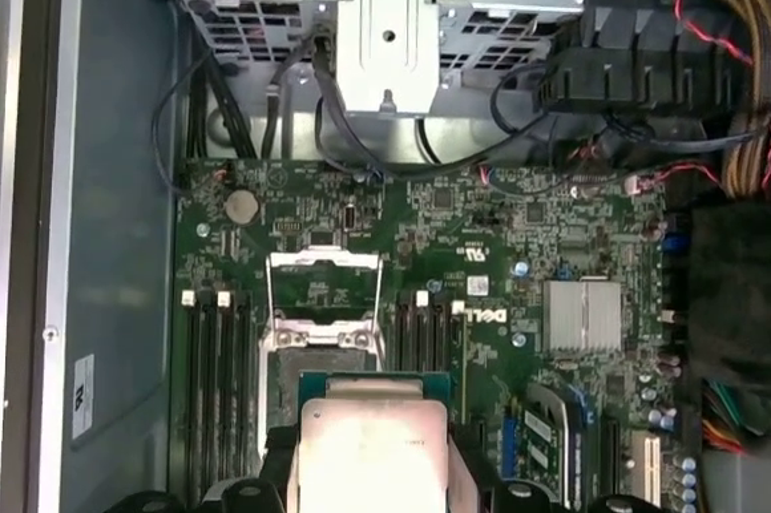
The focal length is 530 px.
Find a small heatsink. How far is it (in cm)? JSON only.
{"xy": [581, 315], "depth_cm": 31.6}
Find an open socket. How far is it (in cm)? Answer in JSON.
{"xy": [323, 295], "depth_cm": 32.1}
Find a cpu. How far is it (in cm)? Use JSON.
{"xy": [374, 456], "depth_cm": 14.9}
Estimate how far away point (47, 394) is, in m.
0.168
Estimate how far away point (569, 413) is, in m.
0.257
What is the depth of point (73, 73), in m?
0.172
